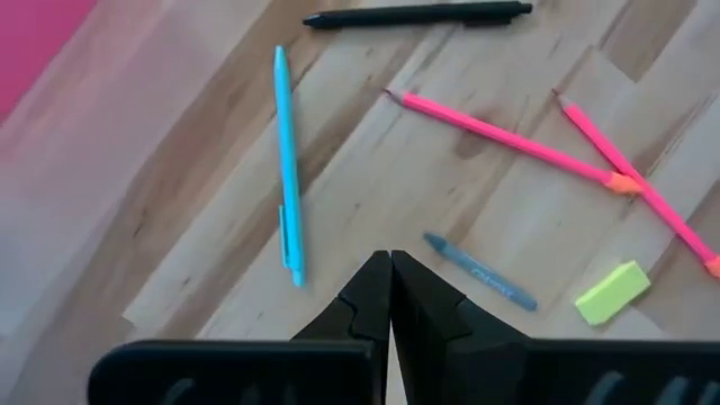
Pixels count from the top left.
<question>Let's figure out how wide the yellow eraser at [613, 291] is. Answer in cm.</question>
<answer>2.3</answer>
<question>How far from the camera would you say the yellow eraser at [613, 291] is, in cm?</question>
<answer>24.5</answer>
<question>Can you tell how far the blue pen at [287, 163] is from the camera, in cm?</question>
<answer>22.4</answer>
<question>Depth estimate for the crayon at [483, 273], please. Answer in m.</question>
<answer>0.236</answer>
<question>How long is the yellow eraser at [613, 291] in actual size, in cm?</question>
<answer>5.2</answer>
